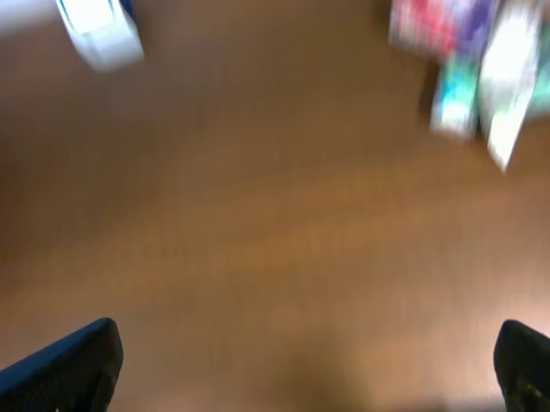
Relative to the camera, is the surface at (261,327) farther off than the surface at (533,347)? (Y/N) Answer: Y.
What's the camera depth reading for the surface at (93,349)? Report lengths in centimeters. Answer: 8.7
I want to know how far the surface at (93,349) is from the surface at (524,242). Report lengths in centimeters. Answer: 48.8
